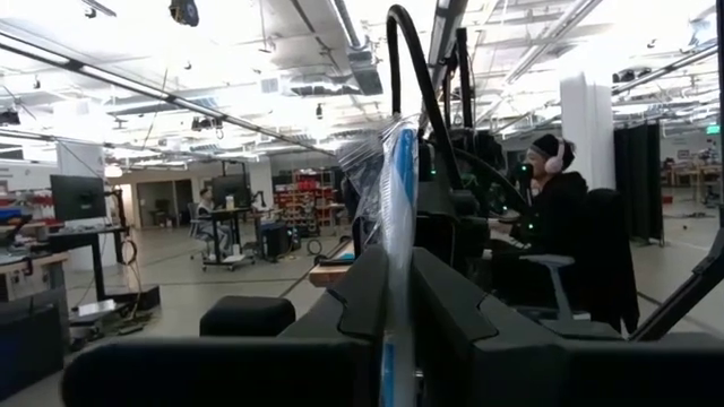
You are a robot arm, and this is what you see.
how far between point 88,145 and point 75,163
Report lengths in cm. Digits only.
29.3
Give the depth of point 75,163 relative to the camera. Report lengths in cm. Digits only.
477.6
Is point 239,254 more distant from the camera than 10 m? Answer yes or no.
no
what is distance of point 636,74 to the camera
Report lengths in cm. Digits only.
477.5
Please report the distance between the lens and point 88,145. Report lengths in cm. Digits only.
487.3
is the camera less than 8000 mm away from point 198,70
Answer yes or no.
yes
